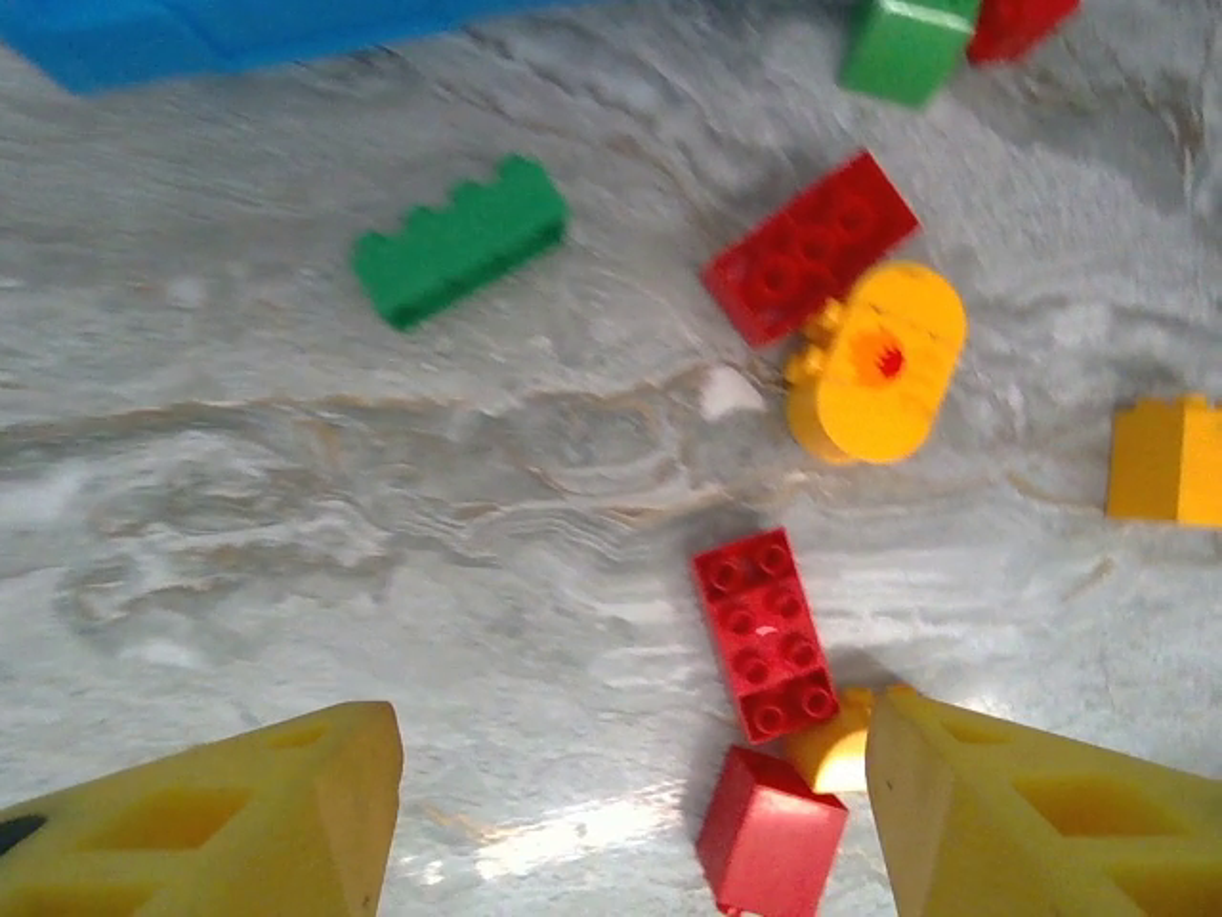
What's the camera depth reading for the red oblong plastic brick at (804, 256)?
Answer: Seen from the camera, the red oblong plastic brick at (804, 256) lies at a depth of 239 millimetres.
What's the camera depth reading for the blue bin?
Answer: Seen from the camera, the blue bin lies at a depth of 193 millimetres.
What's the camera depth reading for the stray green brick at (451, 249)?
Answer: Seen from the camera, the stray green brick at (451, 249) lies at a depth of 216 millimetres.
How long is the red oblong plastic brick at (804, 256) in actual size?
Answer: The estimated length of the red oblong plastic brick at (804, 256) is 67 millimetres.
